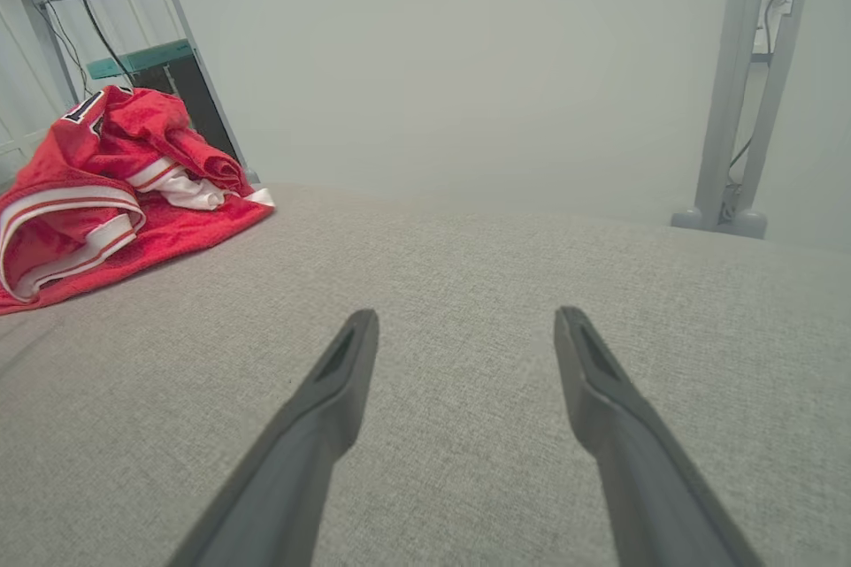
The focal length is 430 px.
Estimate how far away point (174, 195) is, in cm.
39.9
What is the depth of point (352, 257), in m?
0.335
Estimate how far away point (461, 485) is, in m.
0.170
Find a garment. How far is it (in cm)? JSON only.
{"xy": [128, 196], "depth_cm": 36.9}
